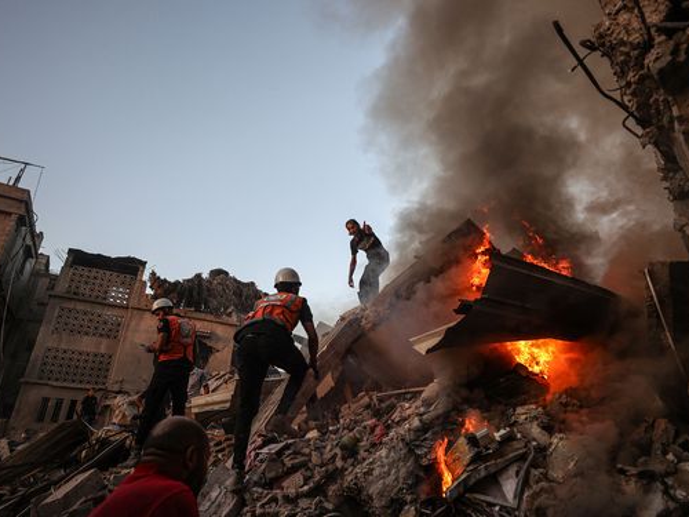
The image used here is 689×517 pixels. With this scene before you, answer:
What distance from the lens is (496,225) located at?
362 inches

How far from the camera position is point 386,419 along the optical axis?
4.86m

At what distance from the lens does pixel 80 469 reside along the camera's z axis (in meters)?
4.67

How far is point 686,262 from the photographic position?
3.89 meters

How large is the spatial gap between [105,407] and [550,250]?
16.7 m

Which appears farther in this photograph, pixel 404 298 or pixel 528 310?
pixel 404 298

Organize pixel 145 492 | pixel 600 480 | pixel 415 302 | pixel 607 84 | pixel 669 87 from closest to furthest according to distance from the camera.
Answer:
pixel 145 492, pixel 669 87, pixel 600 480, pixel 415 302, pixel 607 84

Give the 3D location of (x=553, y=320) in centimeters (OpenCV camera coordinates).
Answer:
(248, 74, 470)

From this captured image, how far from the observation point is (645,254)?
20.7ft

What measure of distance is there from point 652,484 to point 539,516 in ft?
2.85

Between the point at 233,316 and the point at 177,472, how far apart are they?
17971 millimetres

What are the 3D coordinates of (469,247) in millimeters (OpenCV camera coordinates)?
(1884, -164, 5988)

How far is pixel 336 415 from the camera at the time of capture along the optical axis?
5.88 meters

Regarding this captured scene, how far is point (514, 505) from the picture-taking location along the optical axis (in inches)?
119

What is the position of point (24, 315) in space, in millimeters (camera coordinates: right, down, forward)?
(-15157, 2687, 19652)

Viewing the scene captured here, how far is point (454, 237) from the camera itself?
5980 mm

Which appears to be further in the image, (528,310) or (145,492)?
(528,310)

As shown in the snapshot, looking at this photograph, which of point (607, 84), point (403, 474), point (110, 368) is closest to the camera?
point (403, 474)

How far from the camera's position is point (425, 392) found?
4837 millimetres

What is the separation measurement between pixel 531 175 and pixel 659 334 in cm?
565

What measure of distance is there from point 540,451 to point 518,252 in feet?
11.3

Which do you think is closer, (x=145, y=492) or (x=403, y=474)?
(x=145, y=492)

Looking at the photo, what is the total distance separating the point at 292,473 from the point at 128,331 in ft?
53.1
